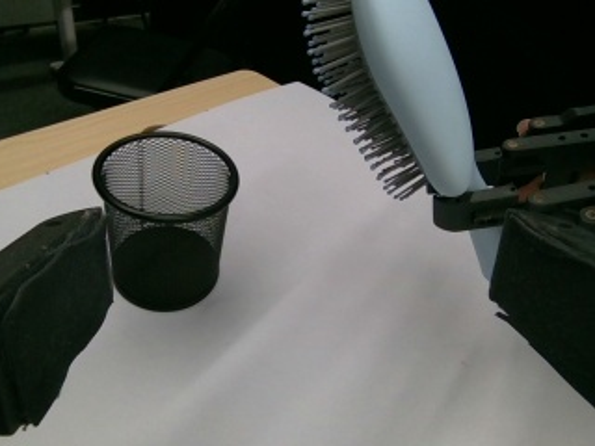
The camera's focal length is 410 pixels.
In camera coordinates, the point at (437, 365) has a depth of 31.5cm.
The point at (277, 183) lies at a distance from the point at (125, 39) of about 90.6cm.
In this image, the depth of the point at (277, 183) is roughly 42.9cm.
The point at (290, 147) appears at a camera distance of 48.3cm.
Of the point at (125, 39) and the point at (246, 346), the camera is closer to the point at (246, 346).
In this image, the depth of the point at (251, 294) is roughly 32.0cm.
The estimated depth of the point at (491, 238) from the camera is 22.9cm.
The estimated distance from the point at (437, 365) to the point at (491, 238) is 13.2cm.
